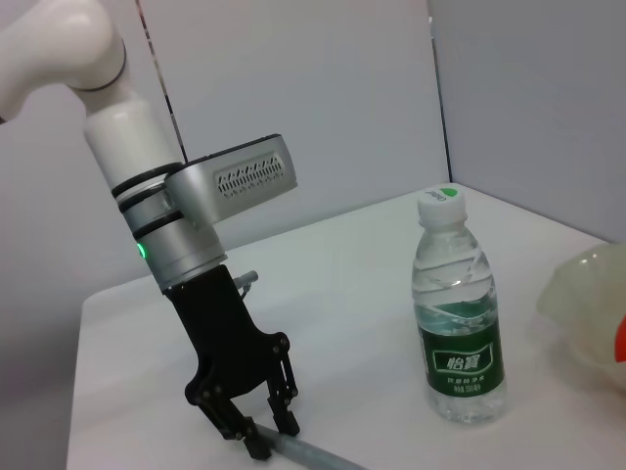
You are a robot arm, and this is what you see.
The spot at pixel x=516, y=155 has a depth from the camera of 31.1 inches.
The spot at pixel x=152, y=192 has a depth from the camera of 16.5 inches.
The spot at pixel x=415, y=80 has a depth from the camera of 35.8 inches.
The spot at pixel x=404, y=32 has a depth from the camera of 34.6 inches.
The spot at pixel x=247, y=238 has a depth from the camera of 36.2 inches.
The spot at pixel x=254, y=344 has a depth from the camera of 17.3 inches.
